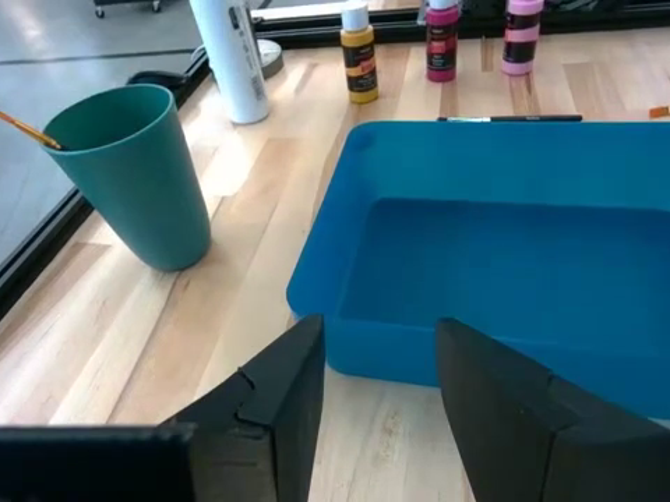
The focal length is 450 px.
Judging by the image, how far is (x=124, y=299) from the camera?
0.348 meters

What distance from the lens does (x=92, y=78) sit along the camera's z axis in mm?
2949

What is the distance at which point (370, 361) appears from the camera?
0.257 meters

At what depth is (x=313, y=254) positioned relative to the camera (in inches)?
10.55

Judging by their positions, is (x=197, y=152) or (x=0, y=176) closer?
(x=197, y=152)

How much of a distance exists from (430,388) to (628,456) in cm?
22.8

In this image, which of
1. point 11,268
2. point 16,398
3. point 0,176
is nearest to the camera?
point 16,398

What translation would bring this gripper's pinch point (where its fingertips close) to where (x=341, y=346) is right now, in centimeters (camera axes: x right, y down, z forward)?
(-0.8, 3.3, 14.1)

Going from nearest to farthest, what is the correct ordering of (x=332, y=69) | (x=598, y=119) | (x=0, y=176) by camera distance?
(x=598, y=119)
(x=332, y=69)
(x=0, y=176)

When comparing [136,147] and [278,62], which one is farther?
[278,62]

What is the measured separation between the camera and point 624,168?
0.316 meters

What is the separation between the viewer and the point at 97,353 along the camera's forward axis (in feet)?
1.034

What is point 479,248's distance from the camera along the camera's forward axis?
32.9 cm

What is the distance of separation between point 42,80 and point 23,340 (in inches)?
135.71

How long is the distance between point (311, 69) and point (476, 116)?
237 mm

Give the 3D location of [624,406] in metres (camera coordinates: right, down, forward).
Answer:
(0.146, 0.079, 0.224)

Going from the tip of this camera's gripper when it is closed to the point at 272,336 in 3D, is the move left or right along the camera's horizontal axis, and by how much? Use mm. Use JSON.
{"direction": "left", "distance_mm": 53}

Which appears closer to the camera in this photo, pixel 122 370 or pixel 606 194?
pixel 122 370

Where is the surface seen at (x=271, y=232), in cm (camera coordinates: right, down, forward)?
(-5.3, -1.6, 37.7)

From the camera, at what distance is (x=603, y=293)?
0.287 m

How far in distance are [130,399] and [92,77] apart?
3.294m

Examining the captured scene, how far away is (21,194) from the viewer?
211.5 centimetres

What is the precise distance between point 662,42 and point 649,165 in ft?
0.996

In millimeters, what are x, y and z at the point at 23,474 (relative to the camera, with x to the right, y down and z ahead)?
(-25, 18, 36)

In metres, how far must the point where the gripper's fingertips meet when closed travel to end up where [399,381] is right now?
0.171

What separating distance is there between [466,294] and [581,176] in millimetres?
127

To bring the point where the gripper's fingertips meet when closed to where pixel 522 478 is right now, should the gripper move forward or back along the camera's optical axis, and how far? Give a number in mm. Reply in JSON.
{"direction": "back", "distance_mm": 44}
